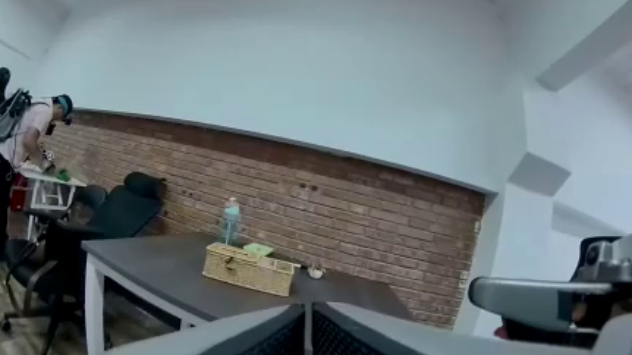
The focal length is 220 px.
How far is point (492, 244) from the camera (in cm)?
107.8
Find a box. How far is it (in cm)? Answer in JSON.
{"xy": [248, 266], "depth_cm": 72.6}
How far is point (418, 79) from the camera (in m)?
1.21
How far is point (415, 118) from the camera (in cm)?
119.1
